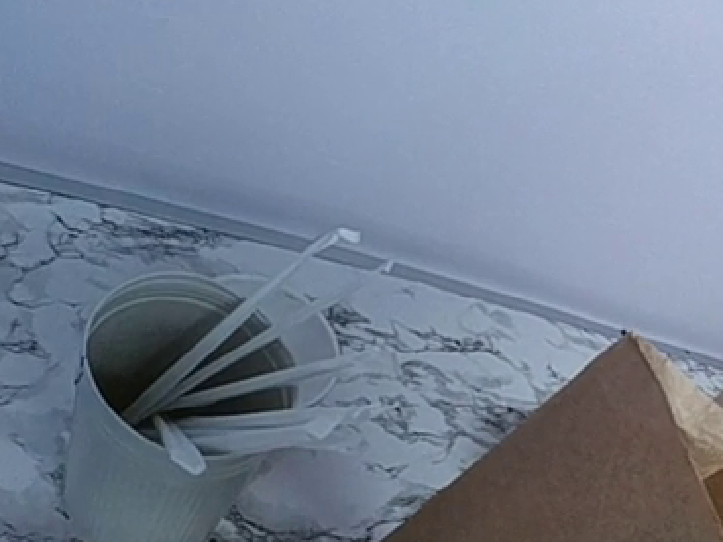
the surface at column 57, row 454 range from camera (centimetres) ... 38.6
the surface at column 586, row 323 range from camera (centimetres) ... 74.7
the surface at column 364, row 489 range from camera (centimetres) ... 46.9
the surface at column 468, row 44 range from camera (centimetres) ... 51.1
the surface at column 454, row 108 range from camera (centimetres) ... 55.5
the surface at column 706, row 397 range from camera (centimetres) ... 18.5
